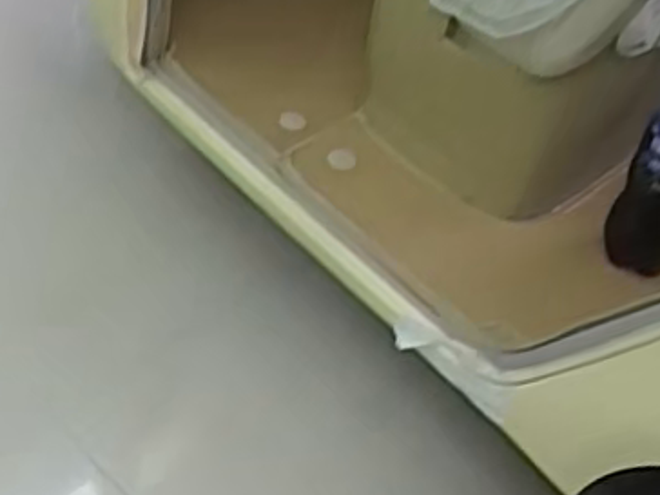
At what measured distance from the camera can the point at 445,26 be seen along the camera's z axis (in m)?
1.428

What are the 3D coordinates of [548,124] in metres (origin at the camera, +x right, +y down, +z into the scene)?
(0.302, -0.171, 1.471)

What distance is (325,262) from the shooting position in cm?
150.5

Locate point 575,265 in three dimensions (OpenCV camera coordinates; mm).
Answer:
(352, 26, 1520)

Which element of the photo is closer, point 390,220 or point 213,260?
point 390,220

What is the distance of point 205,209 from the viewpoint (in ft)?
5.689

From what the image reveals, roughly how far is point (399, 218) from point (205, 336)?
0.514m

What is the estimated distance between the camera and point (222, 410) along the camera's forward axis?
2.027 m

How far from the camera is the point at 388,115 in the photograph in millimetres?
1547

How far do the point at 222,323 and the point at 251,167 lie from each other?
1.346 ft

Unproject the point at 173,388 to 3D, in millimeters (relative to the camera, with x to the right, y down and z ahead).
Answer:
(-319, 288, 2097)

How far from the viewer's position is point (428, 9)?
143.0cm

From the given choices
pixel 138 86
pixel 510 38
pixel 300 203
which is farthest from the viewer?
pixel 138 86

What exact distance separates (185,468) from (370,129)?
916 mm

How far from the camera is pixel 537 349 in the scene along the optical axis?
49.98 inches

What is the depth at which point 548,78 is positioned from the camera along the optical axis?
1.389 metres

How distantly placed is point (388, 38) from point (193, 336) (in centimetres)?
72.1

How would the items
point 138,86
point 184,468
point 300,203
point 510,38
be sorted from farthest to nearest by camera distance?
point 184,468
point 138,86
point 300,203
point 510,38

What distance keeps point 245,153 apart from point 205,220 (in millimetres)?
255

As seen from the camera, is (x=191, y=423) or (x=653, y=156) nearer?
(x=653, y=156)

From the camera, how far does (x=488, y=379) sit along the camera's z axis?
1.306 m

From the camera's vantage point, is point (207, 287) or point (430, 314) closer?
point (430, 314)

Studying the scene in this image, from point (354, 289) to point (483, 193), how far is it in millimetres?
244
